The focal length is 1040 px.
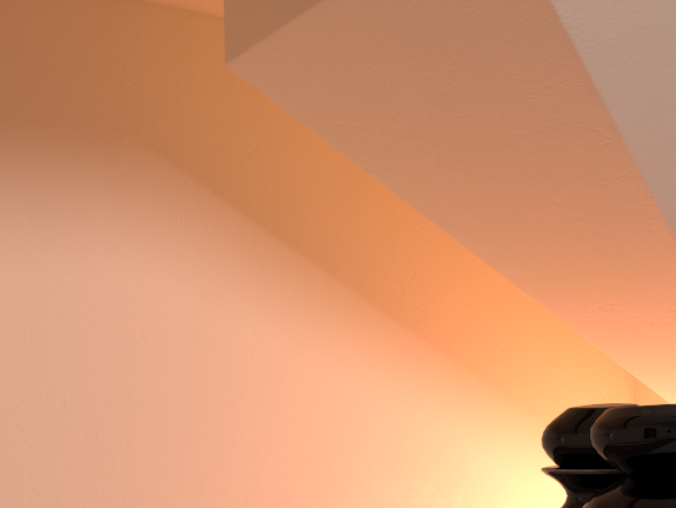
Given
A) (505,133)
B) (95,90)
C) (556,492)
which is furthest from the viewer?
(556,492)

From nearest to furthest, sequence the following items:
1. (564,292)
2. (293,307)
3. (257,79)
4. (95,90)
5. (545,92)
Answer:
(545,92) < (257,79) < (564,292) < (95,90) < (293,307)

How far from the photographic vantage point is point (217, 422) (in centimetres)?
251

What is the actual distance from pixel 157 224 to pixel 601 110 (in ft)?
3.92

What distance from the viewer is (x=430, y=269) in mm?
2943

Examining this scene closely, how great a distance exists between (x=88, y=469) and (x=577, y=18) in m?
1.45

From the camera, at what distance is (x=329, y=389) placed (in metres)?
2.69

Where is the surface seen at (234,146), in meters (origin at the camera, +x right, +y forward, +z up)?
(-0.26, 2.68, 0.27)

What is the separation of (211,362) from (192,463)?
0.80 ft

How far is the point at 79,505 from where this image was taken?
7.55 ft

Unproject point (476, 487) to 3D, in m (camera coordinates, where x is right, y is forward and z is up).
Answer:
(0.39, 2.90, -0.65)

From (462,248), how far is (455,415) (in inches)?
19.1

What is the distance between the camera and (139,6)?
8.58 ft

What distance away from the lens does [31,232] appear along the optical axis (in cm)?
235

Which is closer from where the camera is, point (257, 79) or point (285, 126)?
point (257, 79)

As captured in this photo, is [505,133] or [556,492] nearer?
[505,133]

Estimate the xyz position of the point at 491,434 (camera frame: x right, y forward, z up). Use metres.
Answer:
(0.44, 2.96, -0.51)

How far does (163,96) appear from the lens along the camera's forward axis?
260 cm

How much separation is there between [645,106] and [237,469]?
4.36 ft

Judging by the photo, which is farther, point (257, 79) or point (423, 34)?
point (257, 79)

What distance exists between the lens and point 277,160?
8.98 feet

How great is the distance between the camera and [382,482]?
108 inches

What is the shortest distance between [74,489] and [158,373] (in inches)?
12.7
